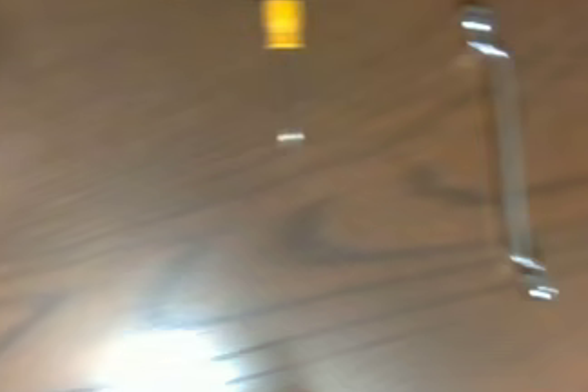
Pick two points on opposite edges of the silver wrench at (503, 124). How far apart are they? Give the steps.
Actual size ≈ 16.6 cm
Edges: (479, 6), (540, 299)
Apparent size = √((540 - 479)² + (299 - 6)²) = 299 px
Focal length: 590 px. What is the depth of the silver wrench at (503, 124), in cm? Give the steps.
Depth = focal length × actual size / apparent size = 590 × 16.6 / 299 = 32.8 cm
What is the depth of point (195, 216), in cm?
32.8
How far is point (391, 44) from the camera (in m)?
0.31
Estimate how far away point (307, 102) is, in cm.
31.5
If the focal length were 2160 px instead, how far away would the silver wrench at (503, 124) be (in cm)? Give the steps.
Depth = focal length × actual size / apparent size = 2160 × 16.6 / 299 = 119.9 cm
